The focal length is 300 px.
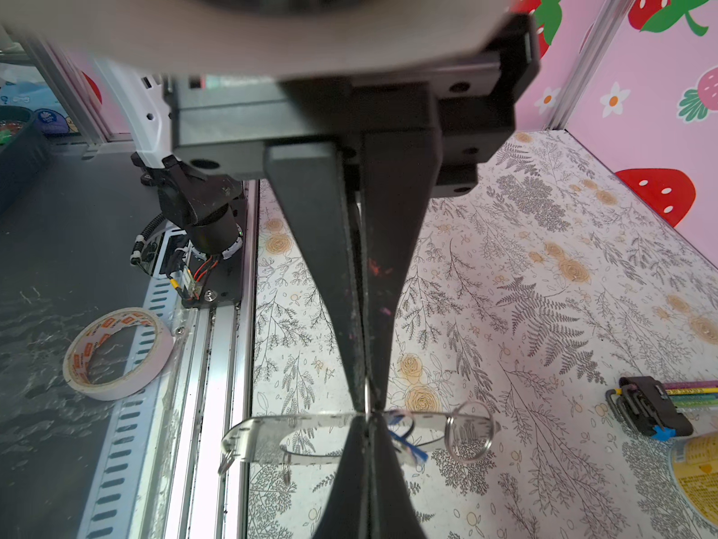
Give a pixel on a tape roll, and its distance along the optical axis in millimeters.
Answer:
[159,360], 337 millimeters

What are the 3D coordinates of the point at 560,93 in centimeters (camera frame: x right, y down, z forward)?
(48.5, -39.6, 69.7)

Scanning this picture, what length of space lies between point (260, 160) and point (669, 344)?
538 mm

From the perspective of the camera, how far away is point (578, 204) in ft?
1.778

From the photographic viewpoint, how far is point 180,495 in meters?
0.282

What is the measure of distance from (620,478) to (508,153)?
55.1 cm

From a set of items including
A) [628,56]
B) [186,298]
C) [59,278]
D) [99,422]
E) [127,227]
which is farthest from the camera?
[628,56]

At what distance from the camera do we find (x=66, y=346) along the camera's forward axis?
35.7 cm

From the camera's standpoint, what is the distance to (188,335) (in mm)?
370

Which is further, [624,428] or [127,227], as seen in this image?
[127,227]

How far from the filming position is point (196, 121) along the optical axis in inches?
3.03

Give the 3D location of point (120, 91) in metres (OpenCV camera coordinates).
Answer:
(-0.214, -0.151, 0.276)

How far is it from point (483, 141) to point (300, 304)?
1.105 feet

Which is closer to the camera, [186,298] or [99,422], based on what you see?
[99,422]

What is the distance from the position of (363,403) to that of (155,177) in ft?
1.112

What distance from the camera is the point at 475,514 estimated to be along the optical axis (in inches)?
10.90

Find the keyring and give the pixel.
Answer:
(256, 435)

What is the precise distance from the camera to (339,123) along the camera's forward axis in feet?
0.243

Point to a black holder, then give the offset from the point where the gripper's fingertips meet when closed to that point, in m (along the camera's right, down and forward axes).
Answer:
(653, 405), offset (0.310, 0.087, 0.216)

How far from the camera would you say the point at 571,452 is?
0.307 metres
